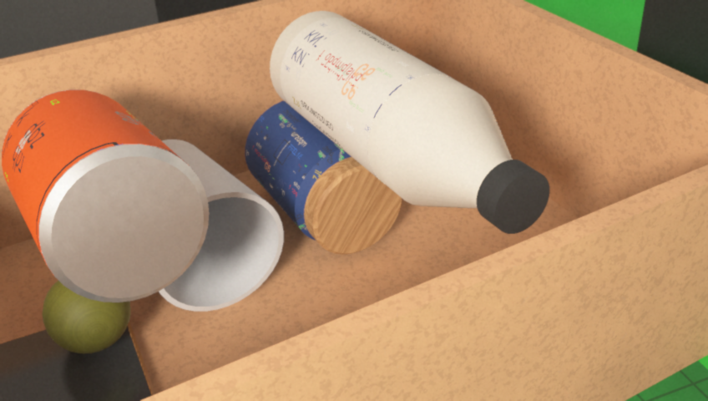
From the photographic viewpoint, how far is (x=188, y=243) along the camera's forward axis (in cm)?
35.9

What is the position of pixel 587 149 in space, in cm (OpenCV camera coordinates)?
(14.1, -3.1, 47.8)

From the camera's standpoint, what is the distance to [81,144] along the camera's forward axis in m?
0.338

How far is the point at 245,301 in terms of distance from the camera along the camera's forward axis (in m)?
0.450

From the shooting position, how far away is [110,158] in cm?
32.7

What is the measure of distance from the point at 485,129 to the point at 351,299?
0.140 meters

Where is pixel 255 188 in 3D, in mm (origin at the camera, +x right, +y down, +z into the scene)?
(-68, -8, 546)

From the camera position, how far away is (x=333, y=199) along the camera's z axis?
44.6 cm

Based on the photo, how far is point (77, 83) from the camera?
1.546 feet

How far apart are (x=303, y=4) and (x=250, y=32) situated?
40 mm

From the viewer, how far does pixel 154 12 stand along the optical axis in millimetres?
3285

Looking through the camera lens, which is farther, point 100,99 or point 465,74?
point 465,74

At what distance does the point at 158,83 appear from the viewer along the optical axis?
19.59 inches

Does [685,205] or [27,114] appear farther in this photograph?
[27,114]

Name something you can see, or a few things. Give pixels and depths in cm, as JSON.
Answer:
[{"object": "can", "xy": [103, 196], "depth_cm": 33.1}, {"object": "ball", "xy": [83, 320], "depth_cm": 38.3}]

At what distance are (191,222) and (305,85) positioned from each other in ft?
0.385

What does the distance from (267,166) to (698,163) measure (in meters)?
0.244

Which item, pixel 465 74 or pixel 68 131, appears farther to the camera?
pixel 465 74
